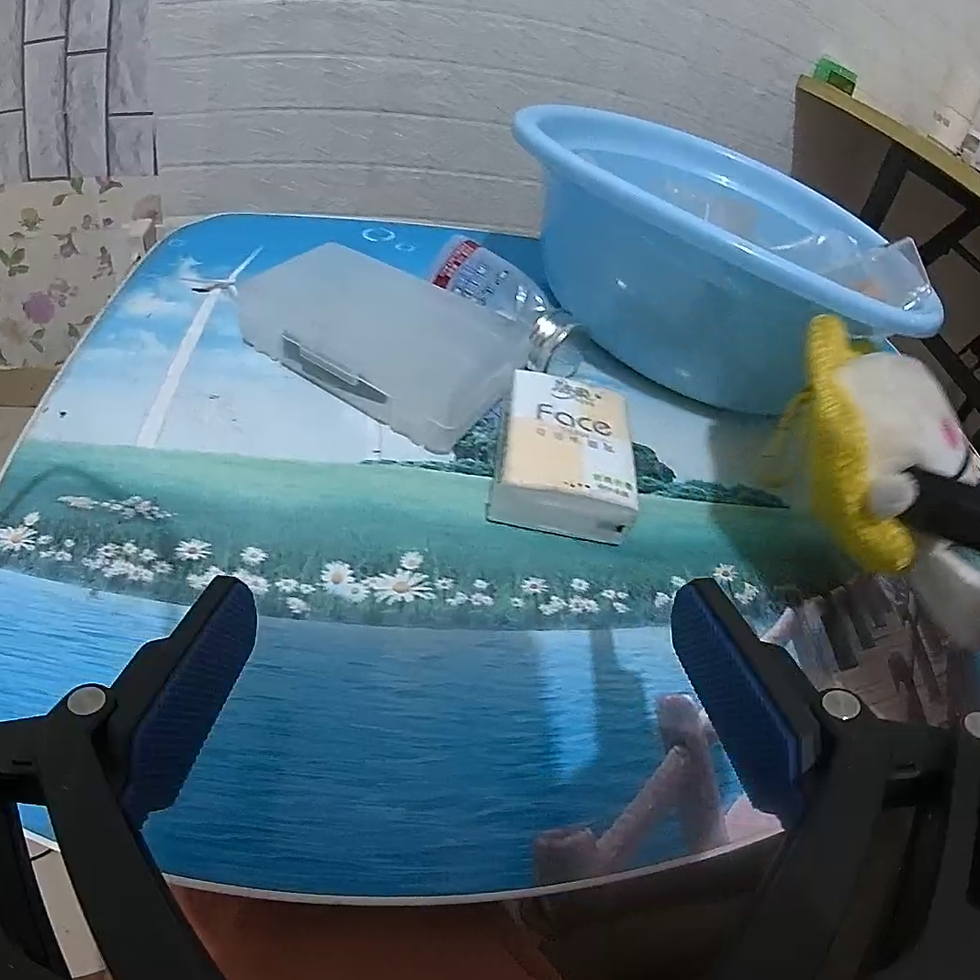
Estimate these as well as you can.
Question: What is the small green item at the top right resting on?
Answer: It is on the raised shelf or table at the right.

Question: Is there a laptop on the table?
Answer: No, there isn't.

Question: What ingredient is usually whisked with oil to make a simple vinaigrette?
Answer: Vinegar

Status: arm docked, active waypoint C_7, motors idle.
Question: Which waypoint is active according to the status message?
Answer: C_7

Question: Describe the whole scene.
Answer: A table with a printed landscape of sky, grass, daisies and water stands near a pale wall. On it are several items, including a large blue basin, a translucent plastic box, a clear container and a pack of tissues. A soft toy with yellow trim is at the right, and two dark gripper fingers reach in from the bottom.

Question: What's the distance to the tissue pack near (569, 457) from the camera position? Round it.
Answer: It's 18 cm away.

